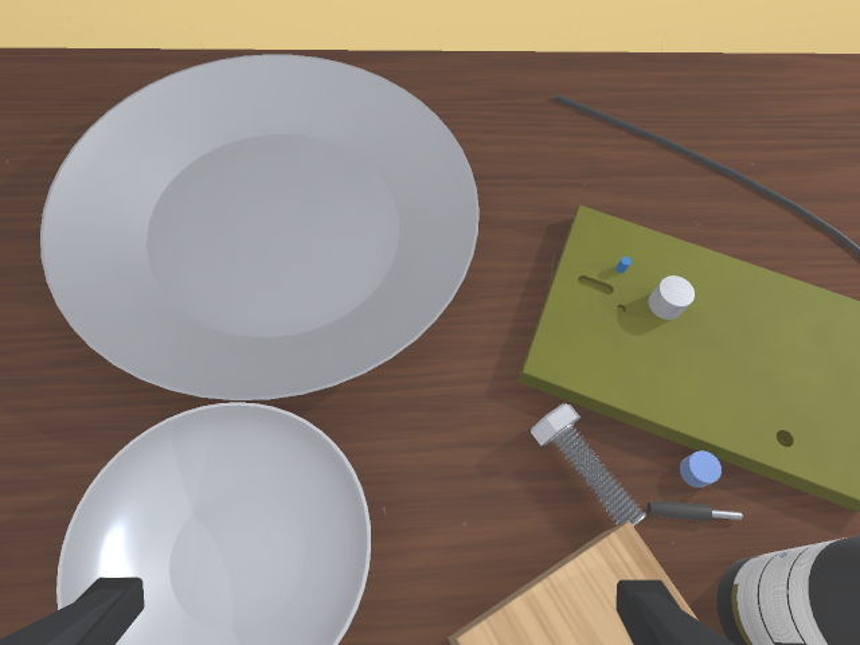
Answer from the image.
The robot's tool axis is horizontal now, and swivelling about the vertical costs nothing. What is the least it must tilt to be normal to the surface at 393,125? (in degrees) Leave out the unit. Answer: 60
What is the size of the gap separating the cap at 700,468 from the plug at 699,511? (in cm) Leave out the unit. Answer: 1.0
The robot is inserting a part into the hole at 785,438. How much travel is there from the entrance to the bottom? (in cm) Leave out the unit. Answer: 0.8
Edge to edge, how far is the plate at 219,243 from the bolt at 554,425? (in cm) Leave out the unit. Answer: 7.8
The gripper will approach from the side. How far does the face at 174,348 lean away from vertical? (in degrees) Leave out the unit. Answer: 61
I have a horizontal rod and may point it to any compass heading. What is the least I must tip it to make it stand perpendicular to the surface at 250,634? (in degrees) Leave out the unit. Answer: 65
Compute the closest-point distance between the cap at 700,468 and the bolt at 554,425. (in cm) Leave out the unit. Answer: 3.7
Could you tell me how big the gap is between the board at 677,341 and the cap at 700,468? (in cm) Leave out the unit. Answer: 0.4
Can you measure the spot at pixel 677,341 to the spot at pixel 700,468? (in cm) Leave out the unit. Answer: 7.4
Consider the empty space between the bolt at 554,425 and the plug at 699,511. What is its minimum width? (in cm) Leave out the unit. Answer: 0.8
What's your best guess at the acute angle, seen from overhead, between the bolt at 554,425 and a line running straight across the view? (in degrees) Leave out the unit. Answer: 55
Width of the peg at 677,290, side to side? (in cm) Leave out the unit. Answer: 2.1
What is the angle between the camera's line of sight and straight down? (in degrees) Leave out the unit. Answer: 28
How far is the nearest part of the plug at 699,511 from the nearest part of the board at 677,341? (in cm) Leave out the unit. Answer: 2.7
